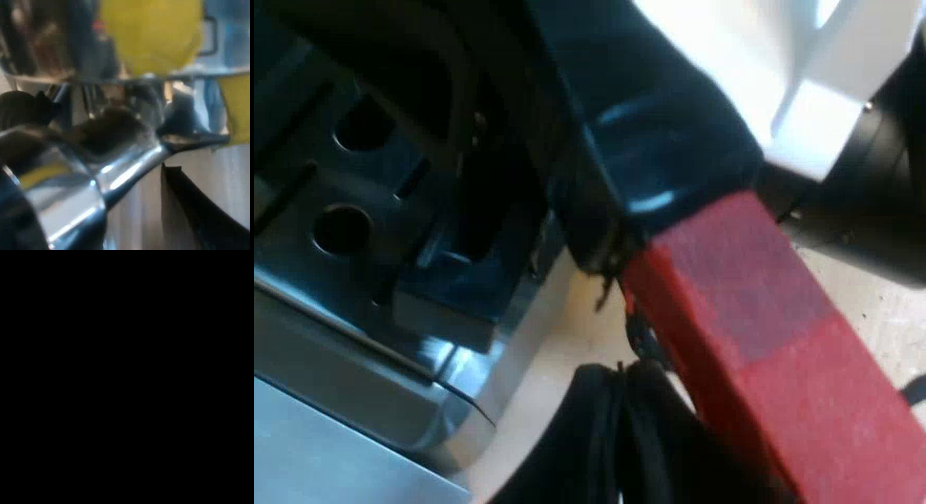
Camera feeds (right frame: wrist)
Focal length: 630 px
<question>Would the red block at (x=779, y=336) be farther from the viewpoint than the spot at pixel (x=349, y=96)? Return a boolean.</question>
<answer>False</answer>
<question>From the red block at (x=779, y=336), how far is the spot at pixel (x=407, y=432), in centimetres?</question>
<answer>Roughly 15.4 cm</answer>
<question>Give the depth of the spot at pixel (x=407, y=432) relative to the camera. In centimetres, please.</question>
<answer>Roughly 20.0 cm</answer>
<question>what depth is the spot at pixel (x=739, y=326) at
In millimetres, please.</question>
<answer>Roughly 77 mm</answer>
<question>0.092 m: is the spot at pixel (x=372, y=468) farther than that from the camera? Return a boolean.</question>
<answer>True</answer>
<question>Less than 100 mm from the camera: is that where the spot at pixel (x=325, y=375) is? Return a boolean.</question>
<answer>False</answer>
